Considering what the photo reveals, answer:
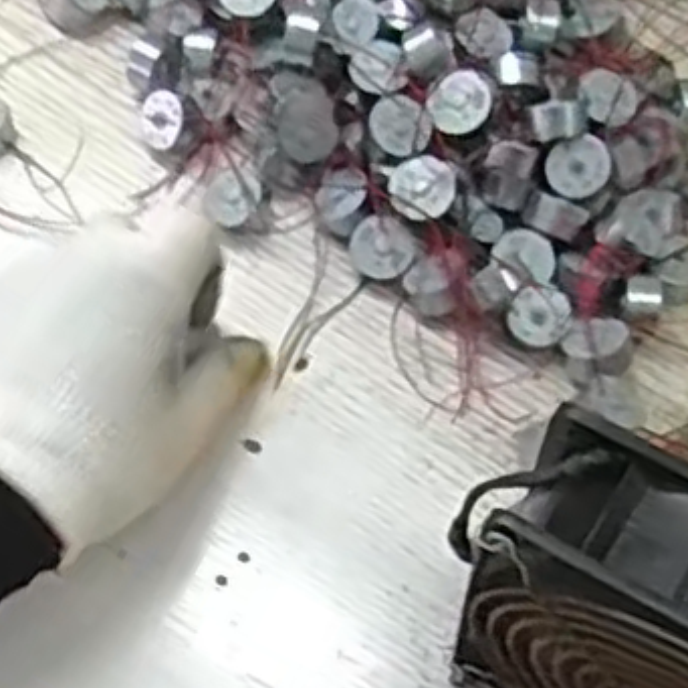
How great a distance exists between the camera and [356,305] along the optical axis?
1.510ft

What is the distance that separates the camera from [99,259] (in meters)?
0.380

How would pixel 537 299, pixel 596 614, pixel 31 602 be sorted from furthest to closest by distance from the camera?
pixel 537 299
pixel 31 602
pixel 596 614

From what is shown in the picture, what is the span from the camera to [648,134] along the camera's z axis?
1.581 ft

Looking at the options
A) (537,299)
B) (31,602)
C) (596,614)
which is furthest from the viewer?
(537,299)

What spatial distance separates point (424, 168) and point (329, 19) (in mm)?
83

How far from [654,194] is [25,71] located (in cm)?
27.1

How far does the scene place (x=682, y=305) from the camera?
462mm

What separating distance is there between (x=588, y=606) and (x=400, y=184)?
206mm

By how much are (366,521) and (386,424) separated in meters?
0.039

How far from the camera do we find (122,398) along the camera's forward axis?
36.0cm

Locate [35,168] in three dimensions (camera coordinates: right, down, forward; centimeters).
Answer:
(-12.8, -7.2, 49.6)

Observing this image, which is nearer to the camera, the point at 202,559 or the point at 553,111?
the point at 202,559

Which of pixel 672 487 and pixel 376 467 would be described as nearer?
pixel 672 487

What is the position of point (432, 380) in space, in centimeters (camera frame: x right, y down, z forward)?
(3.3, 1.4, 44.2)

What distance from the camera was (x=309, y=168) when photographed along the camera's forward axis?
1.562ft

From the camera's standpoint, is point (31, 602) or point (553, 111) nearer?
point (31, 602)

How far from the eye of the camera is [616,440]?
0.302 metres

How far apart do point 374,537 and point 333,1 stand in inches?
8.77

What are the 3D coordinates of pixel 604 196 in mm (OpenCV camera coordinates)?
(100, -56, 466)

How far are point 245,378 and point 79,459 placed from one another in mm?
92

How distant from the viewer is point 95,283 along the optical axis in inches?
14.62

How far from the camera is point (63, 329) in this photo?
356mm
